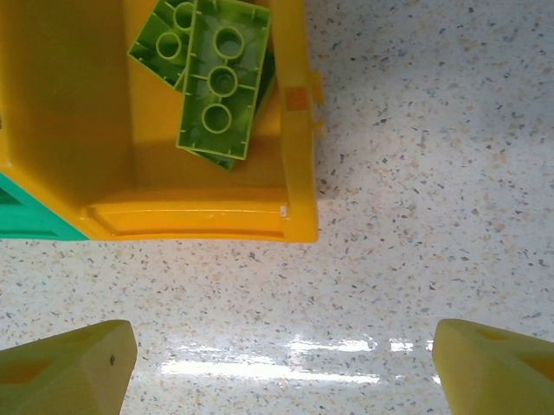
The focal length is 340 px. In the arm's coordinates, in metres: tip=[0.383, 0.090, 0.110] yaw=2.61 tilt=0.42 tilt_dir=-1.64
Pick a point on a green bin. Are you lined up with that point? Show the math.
Green bin: at (27, 216)
Where the gripper would land: (317, 257)
Gap right in the picture: about -0.143 m
Gap up in the picture: about 0.026 m
Picture right, in the arm's axes = (cos(yaw), sin(yaw)) = (cos(2.61), sin(2.61)) = (-0.862, 0.507)
Picture up, in the arm's axes = (-sin(yaw), cos(yaw)) = (-0.507, -0.862)
Move = gap right * picture right + gap up * picture up = -0.143 * (-0.862, 0.507) + 0.026 * (-0.507, -0.862) = (0.110, -0.095) m
New position = tip + move = (0.383, 0.090) + (0.110, -0.095) = (0.493, -0.005) m
Length of the move = sqrt(0.110^2 + (-0.095)^2) = 0.145 m
Lined up (within 0.02 m)? 0.145 >= 0.02, so no
